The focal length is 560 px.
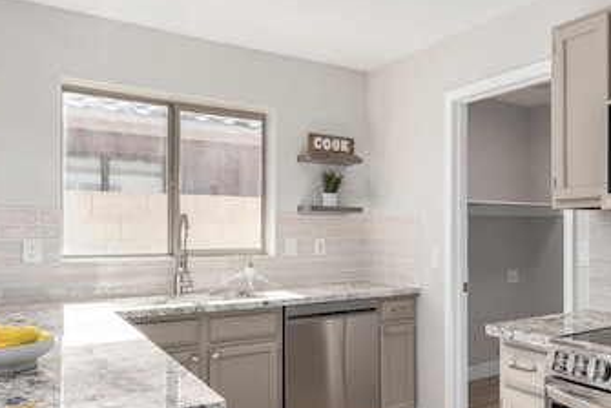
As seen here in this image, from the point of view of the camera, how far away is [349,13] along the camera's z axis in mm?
3228

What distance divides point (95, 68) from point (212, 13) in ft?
2.46

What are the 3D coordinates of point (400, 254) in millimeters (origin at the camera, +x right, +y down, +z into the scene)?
(678, 356, 3870)

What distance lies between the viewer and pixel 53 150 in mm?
3419

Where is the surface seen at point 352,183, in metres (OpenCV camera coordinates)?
(0.38, -0.15, 4.27)

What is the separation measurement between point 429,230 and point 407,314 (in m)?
0.59

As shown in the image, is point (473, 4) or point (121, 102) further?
point (121, 102)

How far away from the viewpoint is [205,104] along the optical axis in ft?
12.9

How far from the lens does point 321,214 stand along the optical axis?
4125mm

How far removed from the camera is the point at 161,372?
153 cm

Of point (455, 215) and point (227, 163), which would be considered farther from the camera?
point (227, 163)

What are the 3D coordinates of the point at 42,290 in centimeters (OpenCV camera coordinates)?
(-138, 48, 334)

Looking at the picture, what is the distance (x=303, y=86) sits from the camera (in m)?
4.13

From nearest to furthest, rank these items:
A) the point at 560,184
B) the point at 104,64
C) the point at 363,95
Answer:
the point at 560,184 < the point at 104,64 < the point at 363,95

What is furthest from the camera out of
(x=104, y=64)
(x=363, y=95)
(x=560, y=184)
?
(x=363, y=95)

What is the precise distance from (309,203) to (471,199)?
140cm

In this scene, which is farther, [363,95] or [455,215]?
[363,95]

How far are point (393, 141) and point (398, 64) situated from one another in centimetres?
55

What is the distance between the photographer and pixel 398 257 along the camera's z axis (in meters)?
3.89

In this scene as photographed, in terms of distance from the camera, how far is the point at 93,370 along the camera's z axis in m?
1.60

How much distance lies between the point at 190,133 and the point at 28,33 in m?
1.00

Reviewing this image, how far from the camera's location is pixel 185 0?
10.6 feet

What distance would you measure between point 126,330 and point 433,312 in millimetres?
1984
